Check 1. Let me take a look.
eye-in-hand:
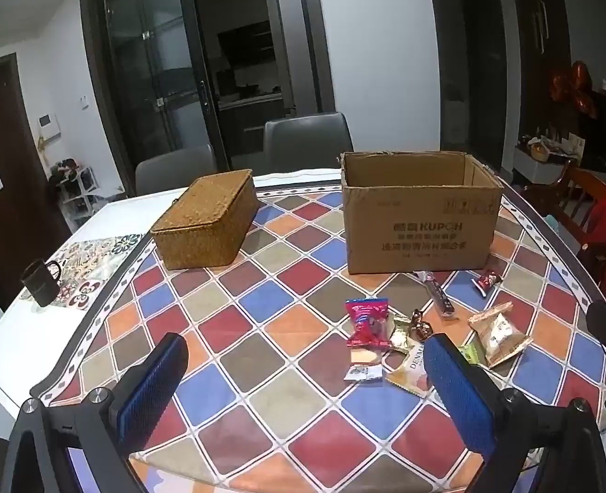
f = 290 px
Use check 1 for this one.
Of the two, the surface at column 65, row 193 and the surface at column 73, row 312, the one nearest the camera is the surface at column 73, row 312.
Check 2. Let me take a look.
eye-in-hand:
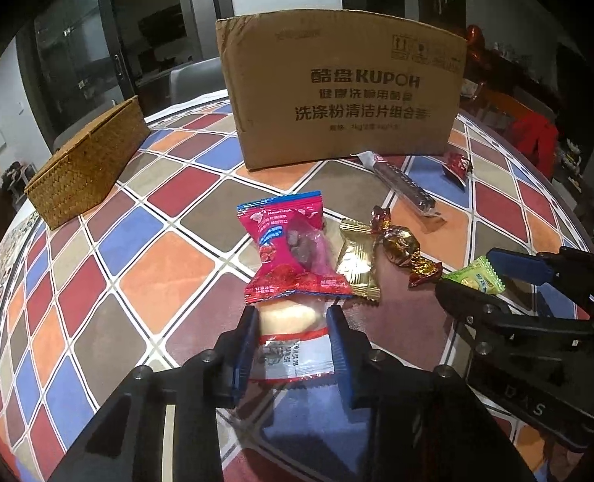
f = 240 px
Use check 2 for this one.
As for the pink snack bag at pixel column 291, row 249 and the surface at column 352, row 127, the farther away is the surface at column 352, row 127.
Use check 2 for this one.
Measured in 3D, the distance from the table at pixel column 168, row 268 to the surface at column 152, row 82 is 140.5 inches.
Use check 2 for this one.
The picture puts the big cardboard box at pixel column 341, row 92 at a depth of 6.6 inches.
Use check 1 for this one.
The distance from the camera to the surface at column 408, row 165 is 18.3 inches.
